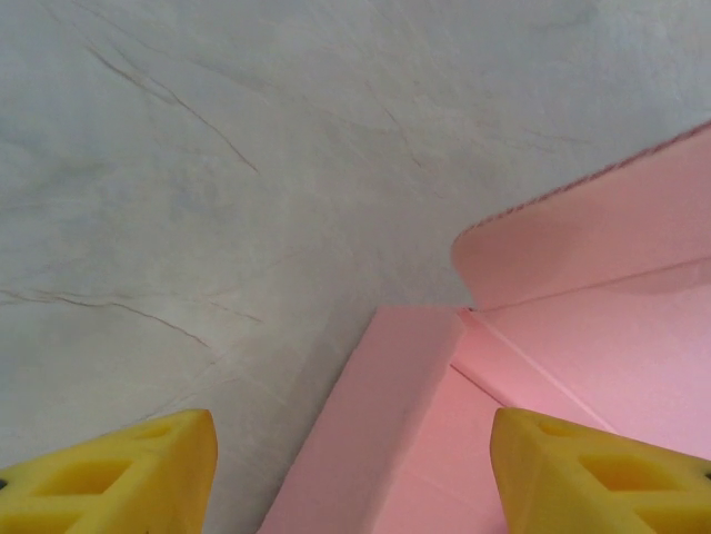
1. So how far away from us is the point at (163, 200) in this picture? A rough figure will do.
12cm.
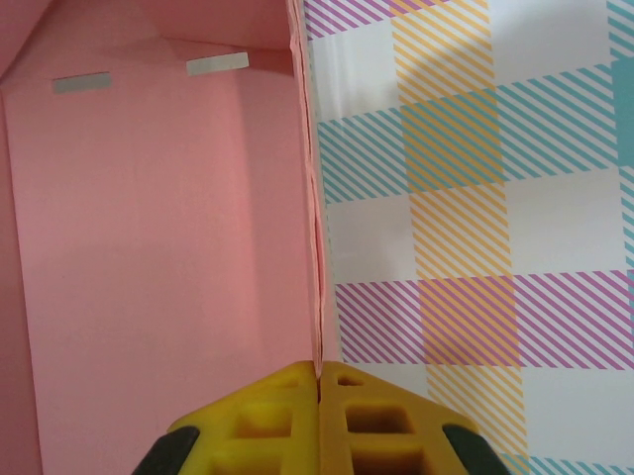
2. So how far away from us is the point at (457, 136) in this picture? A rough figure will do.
36cm.
